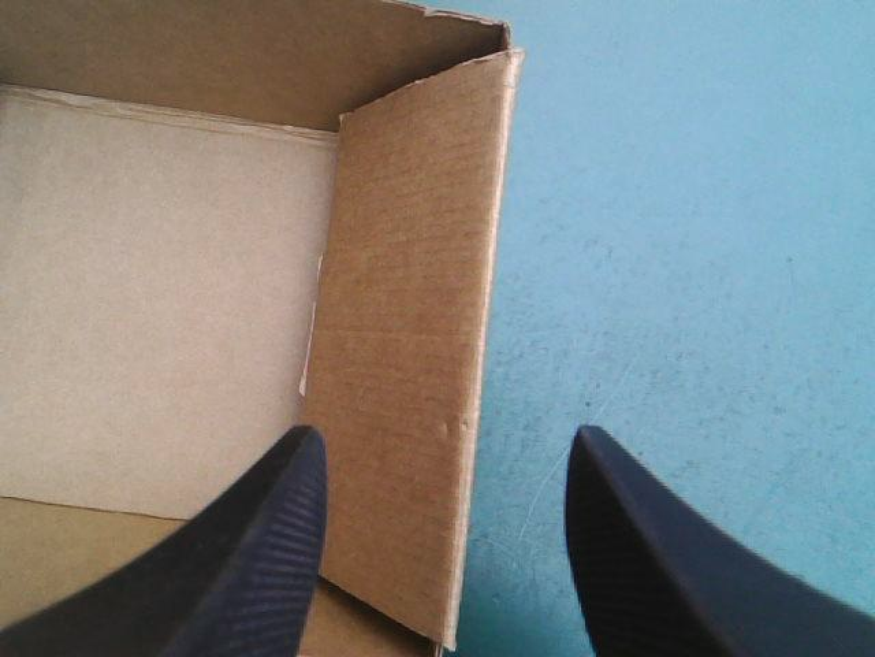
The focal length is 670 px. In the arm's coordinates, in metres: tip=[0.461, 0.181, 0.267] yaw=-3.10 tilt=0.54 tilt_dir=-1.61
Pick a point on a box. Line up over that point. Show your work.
Box: pixel (250, 190)
Going straight down, the gripper lands at: (426, 452)
Error right in the picture ≈ -0.078 m
Error up in the picture ≈ 0.108 m
Picture right, in the arm's axes = (cos(yaw), sin(yaw)) = (cos(-3.10), sin(-3.10)) = (-0.999, -0.042)
Picture up, in the arm's axes = (-sin(yaw), cos(yaw)) = (0.042, -0.999)
Move = error right × picture right + error up × picture up = -0.078 × (-0.999, -0.042) + 0.108 × (0.042, -0.999) = (0.082, -0.105) m
Goal = tip + move = (0.461, 0.181) + (0.082, -0.105) = (0.543, 0.076) m
Length of the move = √(0.082² + (-0.105)²) = 0.133 m
Lined up to begin with (within 0.02 m)? 0.133 ≥ 0.02, so no
